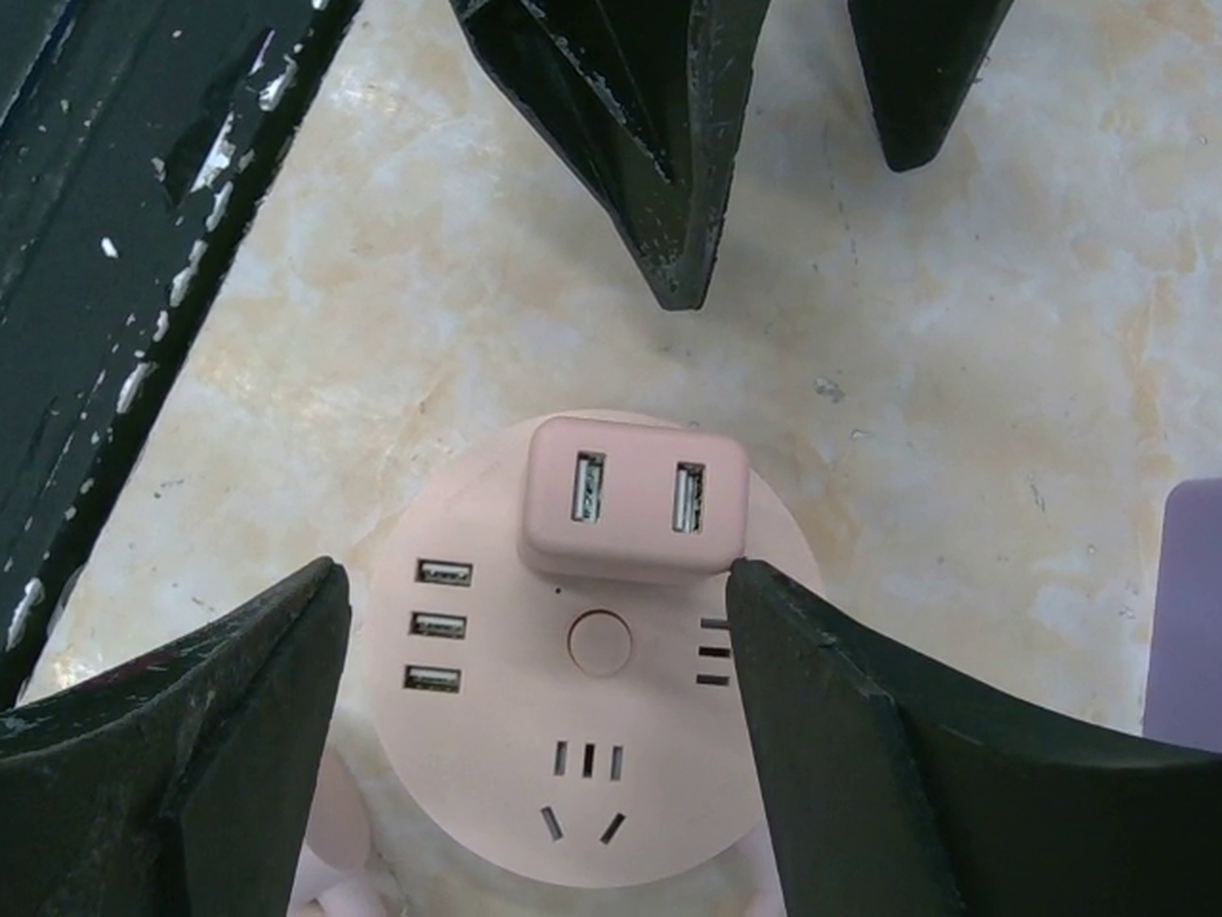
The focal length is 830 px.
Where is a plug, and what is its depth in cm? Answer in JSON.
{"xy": [632, 511], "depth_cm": 14.6}
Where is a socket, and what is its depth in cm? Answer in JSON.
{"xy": [571, 755], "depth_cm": 18.5}
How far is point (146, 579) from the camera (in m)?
0.21
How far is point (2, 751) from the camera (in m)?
0.07
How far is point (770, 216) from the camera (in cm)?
23.4
